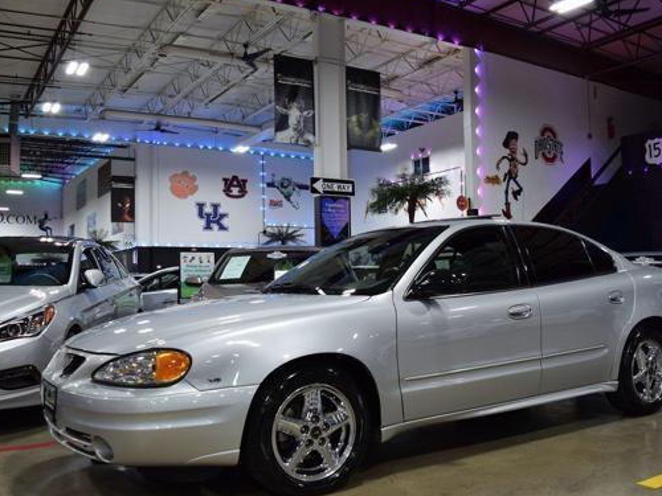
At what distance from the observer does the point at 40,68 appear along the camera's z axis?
19798mm

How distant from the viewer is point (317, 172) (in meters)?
12.5

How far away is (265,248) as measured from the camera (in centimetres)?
768

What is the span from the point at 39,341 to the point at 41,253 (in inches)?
55.8

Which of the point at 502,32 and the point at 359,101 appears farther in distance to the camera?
the point at 502,32

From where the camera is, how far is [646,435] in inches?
174

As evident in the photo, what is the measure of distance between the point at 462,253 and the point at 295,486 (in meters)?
1.79

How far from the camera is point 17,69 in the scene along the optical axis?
786 inches

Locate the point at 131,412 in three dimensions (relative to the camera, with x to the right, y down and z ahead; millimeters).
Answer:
(-919, 758, 3069)

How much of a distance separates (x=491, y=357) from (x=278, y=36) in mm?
15473

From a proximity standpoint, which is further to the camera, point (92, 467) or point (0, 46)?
point (0, 46)

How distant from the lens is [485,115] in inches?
604

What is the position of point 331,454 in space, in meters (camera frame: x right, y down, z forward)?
(0.00, 1.07, 3.41)

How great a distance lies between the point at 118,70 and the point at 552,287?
1875 cm

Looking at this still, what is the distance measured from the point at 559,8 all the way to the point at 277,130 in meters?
5.77

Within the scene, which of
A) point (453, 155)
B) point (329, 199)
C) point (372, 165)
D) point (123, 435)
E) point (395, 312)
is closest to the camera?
point (123, 435)

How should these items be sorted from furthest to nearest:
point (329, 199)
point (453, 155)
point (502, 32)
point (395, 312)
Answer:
1. point (453, 155)
2. point (502, 32)
3. point (329, 199)
4. point (395, 312)

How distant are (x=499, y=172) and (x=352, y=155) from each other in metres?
11.4

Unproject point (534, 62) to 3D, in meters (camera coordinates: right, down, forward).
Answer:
(5.15, -4.70, 16.62)

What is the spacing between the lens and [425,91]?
23150mm

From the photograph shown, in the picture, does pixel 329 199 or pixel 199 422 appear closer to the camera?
pixel 199 422

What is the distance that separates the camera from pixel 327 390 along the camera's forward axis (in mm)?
3428

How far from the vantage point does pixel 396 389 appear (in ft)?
11.8
